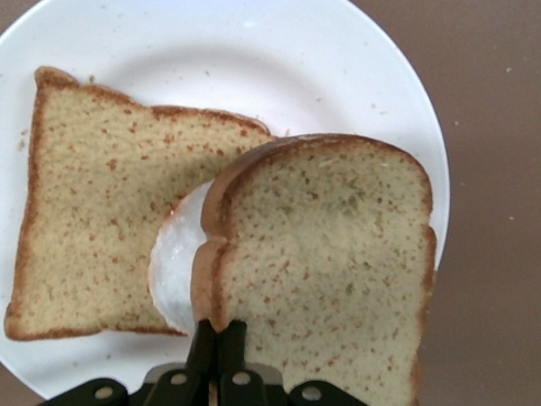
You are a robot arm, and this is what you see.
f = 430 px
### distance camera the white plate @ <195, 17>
17.5 centimetres

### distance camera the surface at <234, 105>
20.3 centimetres

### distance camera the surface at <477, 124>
23.5 centimetres

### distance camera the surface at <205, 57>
18.8 centimetres

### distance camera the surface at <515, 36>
22.6 centimetres

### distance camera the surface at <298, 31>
18.4 centimetres

